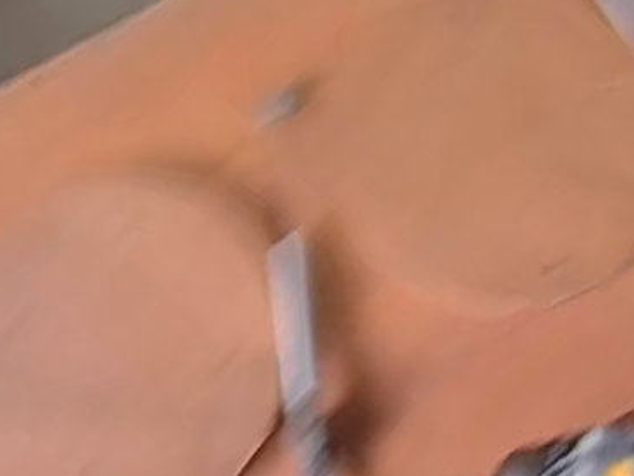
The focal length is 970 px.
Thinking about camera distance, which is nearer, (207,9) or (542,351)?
(542,351)

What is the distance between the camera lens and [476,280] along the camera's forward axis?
2.304 feet

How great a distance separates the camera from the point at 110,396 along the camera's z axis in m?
0.703

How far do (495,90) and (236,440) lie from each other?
1.065 feet

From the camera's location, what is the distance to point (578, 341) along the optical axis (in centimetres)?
70.6

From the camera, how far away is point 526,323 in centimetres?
70.4

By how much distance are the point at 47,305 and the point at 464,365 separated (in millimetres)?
299

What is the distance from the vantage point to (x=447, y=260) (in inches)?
27.70

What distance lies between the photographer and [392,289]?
2.307 feet

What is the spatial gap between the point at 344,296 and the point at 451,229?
0.092 m

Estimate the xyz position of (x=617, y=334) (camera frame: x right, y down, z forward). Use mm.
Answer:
(225, 72, 708)

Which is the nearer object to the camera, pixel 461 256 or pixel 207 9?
pixel 461 256

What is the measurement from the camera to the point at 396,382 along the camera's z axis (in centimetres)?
69.7

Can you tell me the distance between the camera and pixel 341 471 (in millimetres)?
687

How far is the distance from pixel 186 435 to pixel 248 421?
44 mm

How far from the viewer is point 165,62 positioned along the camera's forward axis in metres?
0.766

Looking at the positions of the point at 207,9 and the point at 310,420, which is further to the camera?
the point at 207,9

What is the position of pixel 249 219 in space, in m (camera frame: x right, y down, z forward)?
(-0.050, -0.015, 0.741)

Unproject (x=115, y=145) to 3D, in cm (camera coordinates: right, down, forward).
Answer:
(-14.9, -7.0, 74.0)

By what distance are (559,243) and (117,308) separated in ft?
1.069

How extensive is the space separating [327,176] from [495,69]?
0.510 ft
